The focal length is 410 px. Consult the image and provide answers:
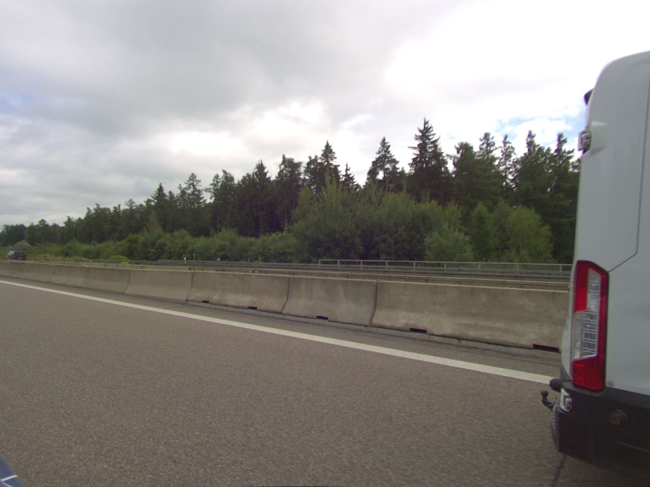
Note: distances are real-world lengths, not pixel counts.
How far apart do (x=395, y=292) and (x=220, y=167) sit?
2.23 m

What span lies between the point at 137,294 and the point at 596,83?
40.9ft

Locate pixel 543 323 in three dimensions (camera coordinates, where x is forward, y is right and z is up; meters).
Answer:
(2.21, 1.14, -0.40)

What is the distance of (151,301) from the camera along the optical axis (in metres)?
11.5

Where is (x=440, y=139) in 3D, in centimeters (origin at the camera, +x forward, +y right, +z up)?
(260, 72, 64)

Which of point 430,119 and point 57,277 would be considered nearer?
point 430,119

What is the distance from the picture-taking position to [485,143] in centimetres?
242

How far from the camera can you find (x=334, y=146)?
10.1 ft

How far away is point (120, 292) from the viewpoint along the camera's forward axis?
12710 millimetres

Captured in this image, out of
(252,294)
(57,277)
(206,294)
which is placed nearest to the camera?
(252,294)

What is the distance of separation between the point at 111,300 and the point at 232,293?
481 cm

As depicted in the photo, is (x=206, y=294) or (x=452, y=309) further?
(x=206, y=294)

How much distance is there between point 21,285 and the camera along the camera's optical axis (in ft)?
56.8

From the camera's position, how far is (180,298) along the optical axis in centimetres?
1061

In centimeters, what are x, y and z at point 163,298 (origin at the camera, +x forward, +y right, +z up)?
(1105, -451, -151)

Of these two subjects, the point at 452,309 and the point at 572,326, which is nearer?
the point at 572,326

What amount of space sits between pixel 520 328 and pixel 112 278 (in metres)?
13.9

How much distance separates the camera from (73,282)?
15.3m

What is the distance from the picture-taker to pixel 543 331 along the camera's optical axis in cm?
221

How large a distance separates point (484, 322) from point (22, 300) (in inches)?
546

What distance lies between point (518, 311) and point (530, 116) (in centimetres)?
103

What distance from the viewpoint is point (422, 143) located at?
8.66 feet

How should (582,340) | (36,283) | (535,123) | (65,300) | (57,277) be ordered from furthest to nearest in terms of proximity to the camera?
1. (36,283)
2. (57,277)
3. (65,300)
4. (535,123)
5. (582,340)
